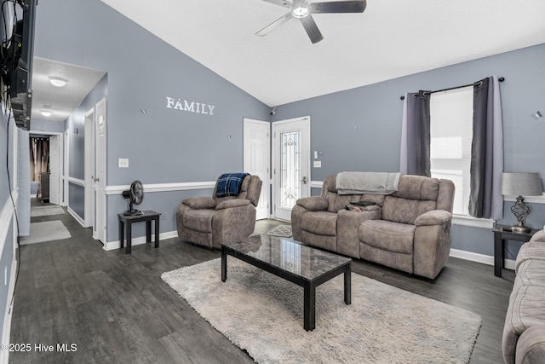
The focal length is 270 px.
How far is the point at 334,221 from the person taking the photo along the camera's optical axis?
3.47m

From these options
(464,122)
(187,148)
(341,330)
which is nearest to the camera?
(341,330)

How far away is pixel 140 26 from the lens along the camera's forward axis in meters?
3.88

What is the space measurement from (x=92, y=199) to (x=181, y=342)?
4176mm

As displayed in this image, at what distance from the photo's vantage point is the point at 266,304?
2188 millimetres

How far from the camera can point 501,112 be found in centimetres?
309

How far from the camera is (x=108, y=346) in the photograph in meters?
1.72

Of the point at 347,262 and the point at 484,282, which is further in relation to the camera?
the point at 484,282

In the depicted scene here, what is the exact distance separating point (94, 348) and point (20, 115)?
5.28ft

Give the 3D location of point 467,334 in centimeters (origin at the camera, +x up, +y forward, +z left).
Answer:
(-102, 181, -131)

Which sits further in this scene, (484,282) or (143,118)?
(143,118)

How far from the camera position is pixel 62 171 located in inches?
289

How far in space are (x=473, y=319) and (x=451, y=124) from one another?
2501 mm

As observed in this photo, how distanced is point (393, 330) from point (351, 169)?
9.91ft

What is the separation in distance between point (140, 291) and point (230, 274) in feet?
2.75

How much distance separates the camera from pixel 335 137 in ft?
15.7

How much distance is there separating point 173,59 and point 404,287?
14.4ft

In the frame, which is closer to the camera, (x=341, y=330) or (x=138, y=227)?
(x=341, y=330)

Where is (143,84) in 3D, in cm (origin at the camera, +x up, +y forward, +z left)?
(143, 395, 190)

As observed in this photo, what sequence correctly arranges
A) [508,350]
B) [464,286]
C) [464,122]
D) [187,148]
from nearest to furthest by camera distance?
[508,350] < [464,286] < [464,122] < [187,148]

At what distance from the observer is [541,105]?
2877 mm

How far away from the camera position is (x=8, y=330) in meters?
1.80

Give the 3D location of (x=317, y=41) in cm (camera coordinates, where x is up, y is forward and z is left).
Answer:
(148, 282, -47)
